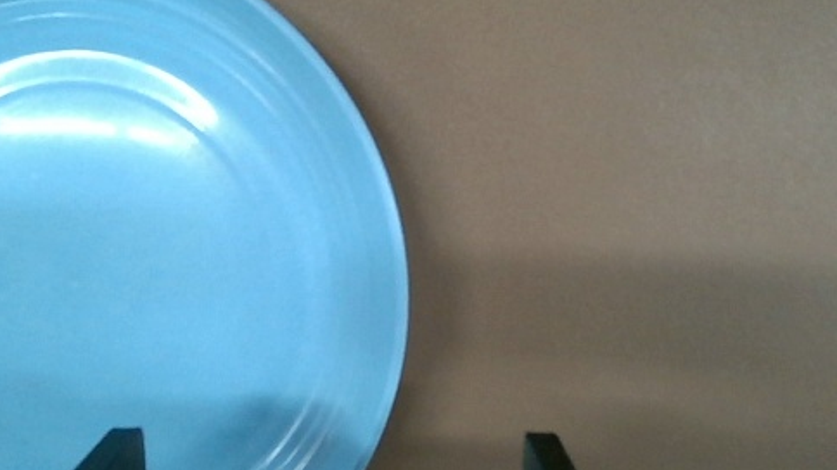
Tell me the end-effector-frame translation to the blue plate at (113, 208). [cm]

left: 6.8 centimeters; up: 5.5 centimeters; forward: 3.7 centimeters

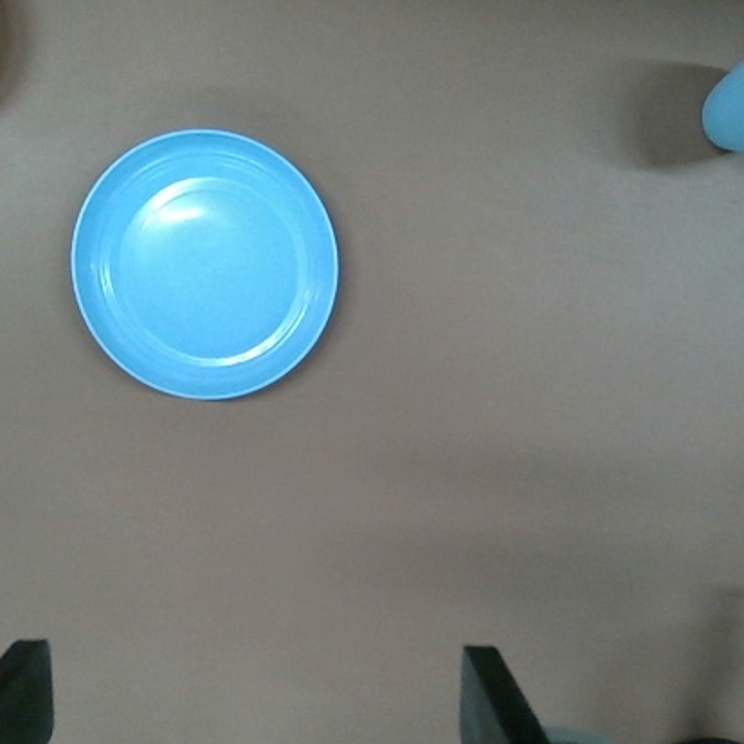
Tell me the end-effector-frame translation to the blue plate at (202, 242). [cm]

left: 6.7 centimeters; up: 14.3 centimeters; forward: 39.0 centimeters

